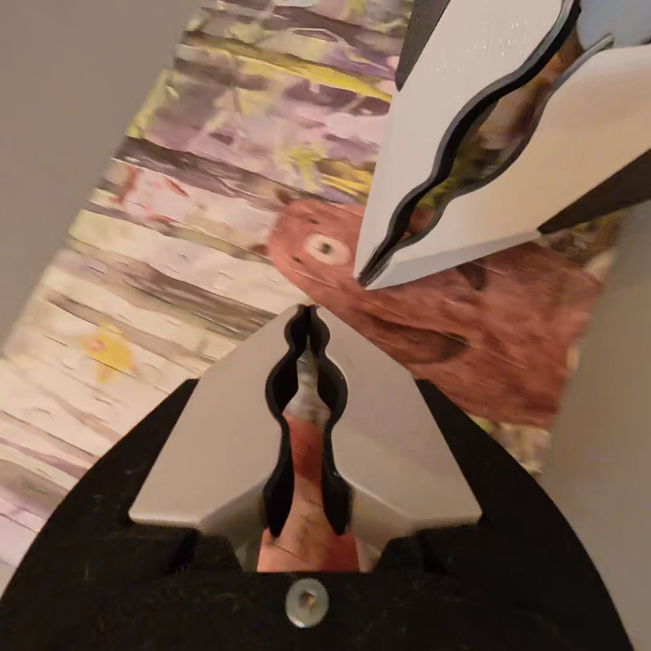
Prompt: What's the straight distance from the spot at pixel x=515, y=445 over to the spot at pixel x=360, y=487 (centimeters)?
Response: 10.3cm.

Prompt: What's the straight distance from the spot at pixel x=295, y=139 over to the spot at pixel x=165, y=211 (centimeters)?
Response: 6.7cm.

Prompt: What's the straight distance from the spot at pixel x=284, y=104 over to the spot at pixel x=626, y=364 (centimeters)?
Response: 18.5cm.

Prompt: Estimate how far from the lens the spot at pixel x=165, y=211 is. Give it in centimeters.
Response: 16.4cm.

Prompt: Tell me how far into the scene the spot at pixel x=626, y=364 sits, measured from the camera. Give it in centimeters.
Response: 15.2cm.

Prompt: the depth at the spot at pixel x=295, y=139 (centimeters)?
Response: 17.3cm.

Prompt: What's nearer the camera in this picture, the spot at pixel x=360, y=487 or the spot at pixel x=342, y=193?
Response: The spot at pixel x=360, y=487.

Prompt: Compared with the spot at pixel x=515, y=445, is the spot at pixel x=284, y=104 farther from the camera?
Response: Yes.

